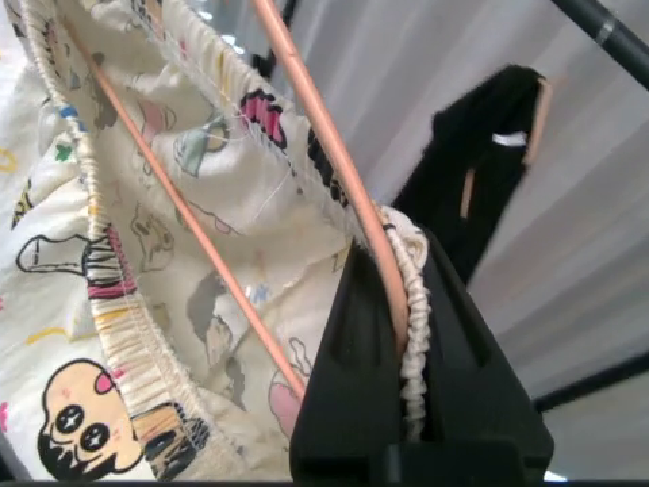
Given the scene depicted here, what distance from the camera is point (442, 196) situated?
577mm

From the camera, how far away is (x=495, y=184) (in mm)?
482

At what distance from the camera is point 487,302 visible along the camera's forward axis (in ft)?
4.147

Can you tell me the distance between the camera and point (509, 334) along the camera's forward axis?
122.8 centimetres

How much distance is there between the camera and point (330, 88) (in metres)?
1.489

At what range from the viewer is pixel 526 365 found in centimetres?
119.0
